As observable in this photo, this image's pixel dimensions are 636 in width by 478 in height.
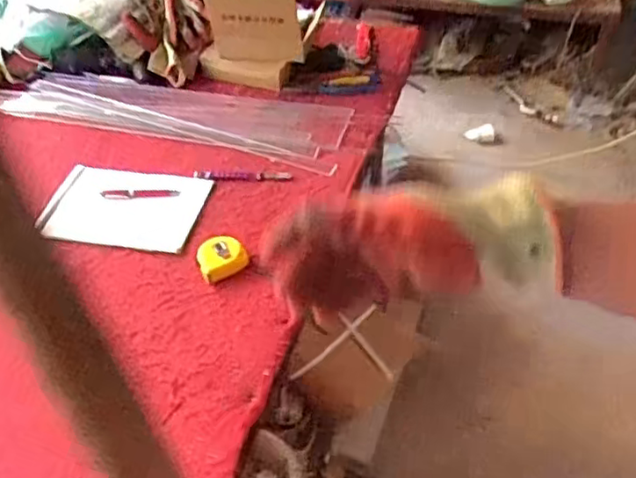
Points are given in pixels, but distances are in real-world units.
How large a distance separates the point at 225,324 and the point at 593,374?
1235 mm

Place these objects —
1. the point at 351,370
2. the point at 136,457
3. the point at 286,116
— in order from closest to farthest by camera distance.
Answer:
the point at 136,457 → the point at 286,116 → the point at 351,370

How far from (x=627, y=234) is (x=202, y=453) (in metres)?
0.525

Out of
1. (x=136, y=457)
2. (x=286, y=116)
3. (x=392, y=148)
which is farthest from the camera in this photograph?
(x=392, y=148)

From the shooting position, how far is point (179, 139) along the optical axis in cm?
127.6

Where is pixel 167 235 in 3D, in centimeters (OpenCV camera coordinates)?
(-24.9, -0.5, 105.5)

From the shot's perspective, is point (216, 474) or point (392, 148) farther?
point (392, 148)

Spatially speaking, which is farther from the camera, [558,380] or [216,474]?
[558,380]

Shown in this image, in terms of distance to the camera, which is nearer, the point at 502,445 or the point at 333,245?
the point at 333,245

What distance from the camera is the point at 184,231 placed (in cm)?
106.5

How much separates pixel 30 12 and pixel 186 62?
353 mm

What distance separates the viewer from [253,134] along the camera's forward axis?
1.256 metres

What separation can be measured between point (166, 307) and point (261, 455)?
0.522 m

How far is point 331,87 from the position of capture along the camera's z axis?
1.383 metres

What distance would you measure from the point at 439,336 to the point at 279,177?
2.408ft

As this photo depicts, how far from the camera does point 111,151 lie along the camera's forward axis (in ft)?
4.479

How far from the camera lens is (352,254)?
1.681 feet

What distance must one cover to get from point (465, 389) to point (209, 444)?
1088 mm

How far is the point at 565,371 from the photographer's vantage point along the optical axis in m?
1.727

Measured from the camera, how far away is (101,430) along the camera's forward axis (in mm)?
348

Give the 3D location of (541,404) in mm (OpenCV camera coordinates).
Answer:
(608, 451, 1737)

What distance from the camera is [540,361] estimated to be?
1.718 meters

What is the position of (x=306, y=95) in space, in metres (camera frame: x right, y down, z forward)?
(-0.025, -0.306, 1.360)
